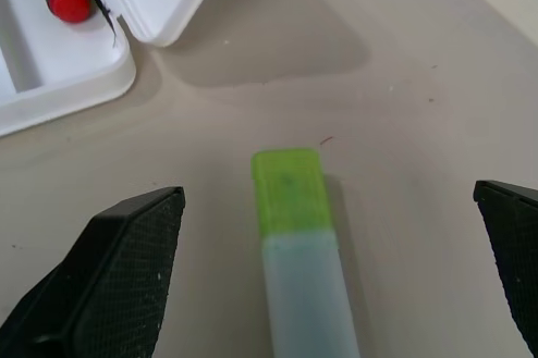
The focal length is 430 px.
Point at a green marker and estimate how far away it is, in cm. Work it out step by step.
Position in the image: (300, 259)
Endpoints: (267, 294), (344, 283)
Size in pixels = sqrt((344 - 267)**2 + (294 - 283)**2) = 78 px
Real size ~ 2.3 cm
Distance = focal length * real size / size in pixels = 430 * 2.3 / 78 = 12.7 cm
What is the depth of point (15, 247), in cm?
13.6
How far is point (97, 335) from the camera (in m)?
0.061
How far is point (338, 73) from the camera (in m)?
0.193
